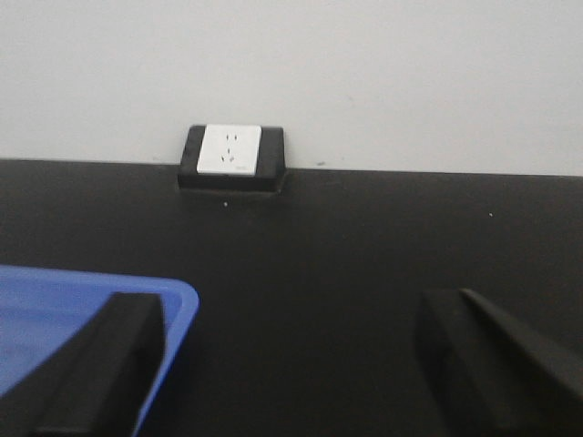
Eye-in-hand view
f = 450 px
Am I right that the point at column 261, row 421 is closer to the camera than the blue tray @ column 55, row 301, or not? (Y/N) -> Y
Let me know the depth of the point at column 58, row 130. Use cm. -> 75.4
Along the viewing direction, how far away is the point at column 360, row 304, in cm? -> 43.8
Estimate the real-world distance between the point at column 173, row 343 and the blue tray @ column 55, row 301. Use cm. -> 15.4
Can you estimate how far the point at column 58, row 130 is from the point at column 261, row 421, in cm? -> 62.4
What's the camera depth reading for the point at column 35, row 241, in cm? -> 55.1
